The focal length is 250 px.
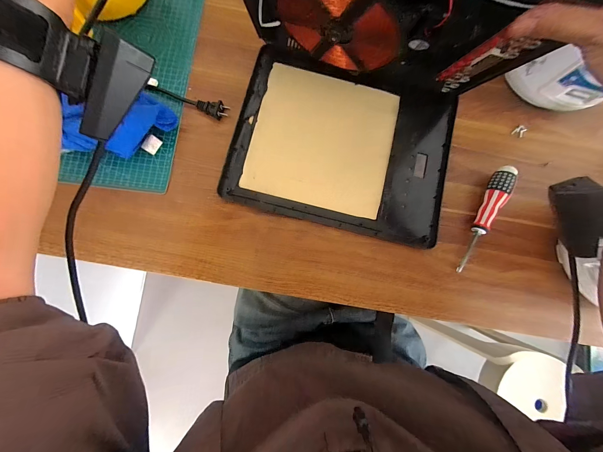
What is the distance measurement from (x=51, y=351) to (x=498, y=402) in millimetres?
331

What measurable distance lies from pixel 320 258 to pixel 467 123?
0.360m

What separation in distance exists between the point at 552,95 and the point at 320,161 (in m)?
0.386

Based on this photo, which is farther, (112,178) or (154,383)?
(154,383)

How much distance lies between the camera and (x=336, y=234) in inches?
15.41

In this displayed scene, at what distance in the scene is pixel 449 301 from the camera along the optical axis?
390 millimetres

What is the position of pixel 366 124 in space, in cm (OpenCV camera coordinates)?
(10.6, -16.5, 41.4)

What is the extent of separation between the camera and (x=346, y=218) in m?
0.396

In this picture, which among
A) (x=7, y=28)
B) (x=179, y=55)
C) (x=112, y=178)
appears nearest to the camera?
(x=7, y=28)

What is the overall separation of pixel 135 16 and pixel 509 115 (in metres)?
0.666

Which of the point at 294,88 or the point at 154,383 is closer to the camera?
the point at 294,88

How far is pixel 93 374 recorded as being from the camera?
0.168m

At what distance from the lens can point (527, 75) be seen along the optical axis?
413mm

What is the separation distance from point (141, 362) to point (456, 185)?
1226 millimetres

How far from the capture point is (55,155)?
0.549ft

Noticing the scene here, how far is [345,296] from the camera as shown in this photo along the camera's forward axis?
380 mm

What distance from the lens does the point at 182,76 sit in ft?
1.381

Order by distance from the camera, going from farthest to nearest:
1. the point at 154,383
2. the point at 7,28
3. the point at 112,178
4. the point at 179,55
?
the point at 154,383, the point at 179,55, the point at 112,178, the point at 7,28

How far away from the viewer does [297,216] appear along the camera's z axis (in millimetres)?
394

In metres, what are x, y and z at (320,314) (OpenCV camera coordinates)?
(0.032, 0.154, 0.444)

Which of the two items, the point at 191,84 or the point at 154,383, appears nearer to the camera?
the point at 191,84

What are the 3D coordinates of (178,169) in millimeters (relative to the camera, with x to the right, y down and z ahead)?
(-193, -87, 394)

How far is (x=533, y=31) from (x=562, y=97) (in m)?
0.308
